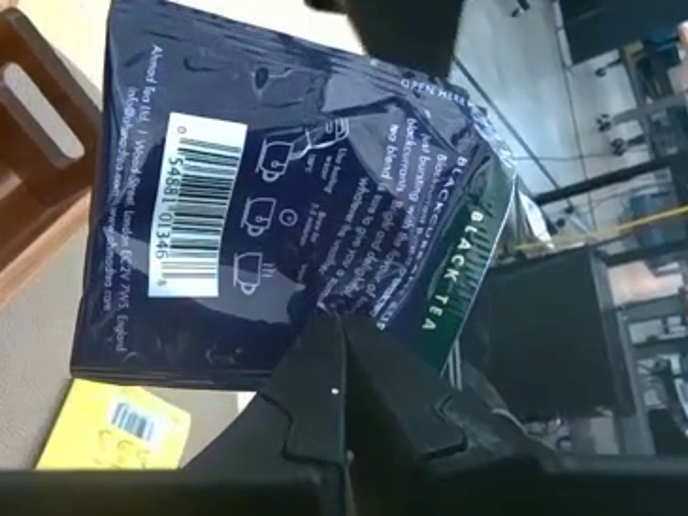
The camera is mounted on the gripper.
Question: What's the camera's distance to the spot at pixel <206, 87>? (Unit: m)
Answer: Roughly 0.096 meters from the viewpoint.

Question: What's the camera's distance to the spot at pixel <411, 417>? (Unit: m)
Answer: Roughly 0.071 meters from the viewpoint.

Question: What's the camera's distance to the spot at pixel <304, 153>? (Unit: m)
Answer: Roughly 0.103 meters from the viewpoint.

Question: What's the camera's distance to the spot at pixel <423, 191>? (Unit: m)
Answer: Roughly 0.112 meters from the viewpoint.

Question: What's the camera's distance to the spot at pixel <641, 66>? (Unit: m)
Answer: Roughly 5.075 meters from the viewpoint.

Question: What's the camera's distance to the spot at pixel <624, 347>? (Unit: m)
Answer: Roughly 2.454 meters from the viewpoint.

